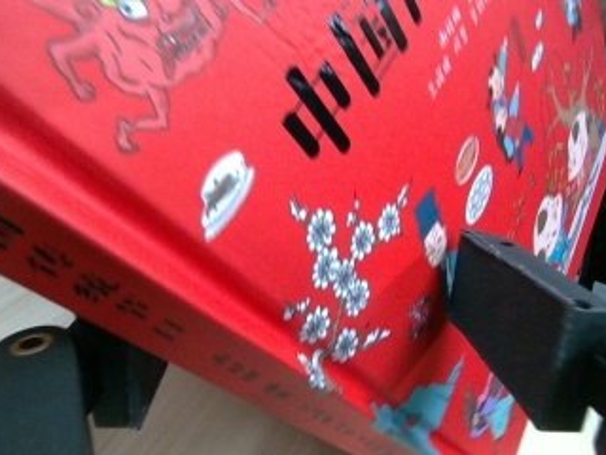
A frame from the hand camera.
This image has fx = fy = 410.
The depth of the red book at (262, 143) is 6.8 cm.
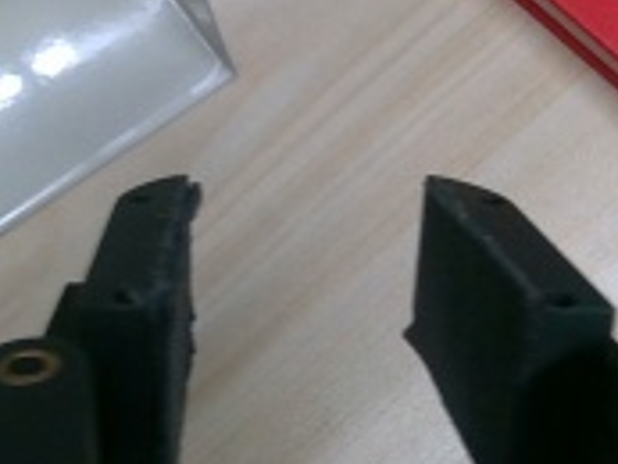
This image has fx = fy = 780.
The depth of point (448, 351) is 10.1 cm.
